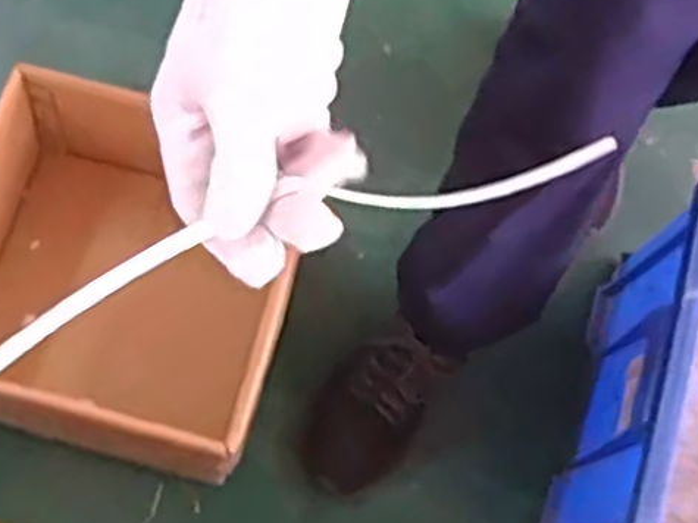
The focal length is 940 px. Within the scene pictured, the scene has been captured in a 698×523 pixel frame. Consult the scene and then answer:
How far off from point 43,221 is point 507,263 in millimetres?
507

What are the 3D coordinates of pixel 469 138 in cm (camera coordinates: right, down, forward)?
(9.4, -9.8, 78.0)

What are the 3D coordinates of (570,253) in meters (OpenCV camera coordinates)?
(0.184, -0.006, 0.836)

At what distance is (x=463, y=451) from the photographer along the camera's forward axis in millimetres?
1008

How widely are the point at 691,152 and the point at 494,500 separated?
476mm

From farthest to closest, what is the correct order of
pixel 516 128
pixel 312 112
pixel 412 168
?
pixel 412 168
pixel 516 128
pixel 312 112

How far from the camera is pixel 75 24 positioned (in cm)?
115.5

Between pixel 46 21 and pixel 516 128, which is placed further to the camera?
pixel 46 21

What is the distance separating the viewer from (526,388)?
1044 millimetres

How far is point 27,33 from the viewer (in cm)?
113.0

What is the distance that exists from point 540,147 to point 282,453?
478 millimetres

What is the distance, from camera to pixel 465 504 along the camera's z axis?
987 mm

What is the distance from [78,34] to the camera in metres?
1.155

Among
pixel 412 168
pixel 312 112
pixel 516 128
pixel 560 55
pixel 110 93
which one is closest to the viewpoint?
pixel 312 112

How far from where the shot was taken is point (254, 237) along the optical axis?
1.369 ft

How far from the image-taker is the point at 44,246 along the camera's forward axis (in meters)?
0.997

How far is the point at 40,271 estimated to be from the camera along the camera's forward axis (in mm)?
981

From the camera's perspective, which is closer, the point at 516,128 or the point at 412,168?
the point at 516,128

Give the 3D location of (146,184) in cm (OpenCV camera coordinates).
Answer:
(-22.0, -8.4, 100.2)

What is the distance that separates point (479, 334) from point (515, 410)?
0.165 m

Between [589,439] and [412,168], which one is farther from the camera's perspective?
[412,168]

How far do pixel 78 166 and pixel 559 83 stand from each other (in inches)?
23.52

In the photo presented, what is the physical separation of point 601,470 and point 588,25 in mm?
457
